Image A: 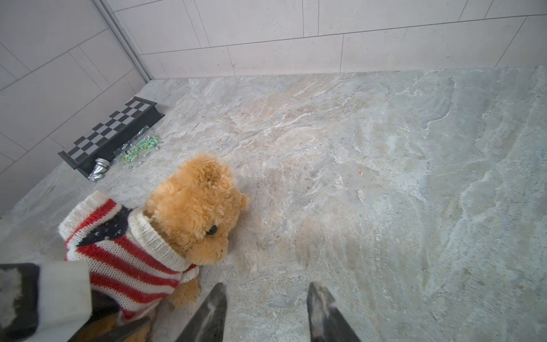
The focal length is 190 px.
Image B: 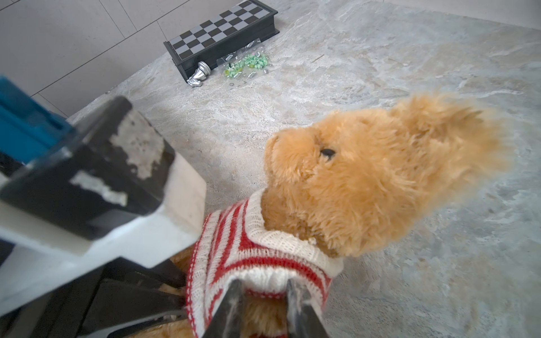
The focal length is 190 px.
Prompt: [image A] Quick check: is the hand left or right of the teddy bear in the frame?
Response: right

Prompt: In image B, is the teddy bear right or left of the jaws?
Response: right

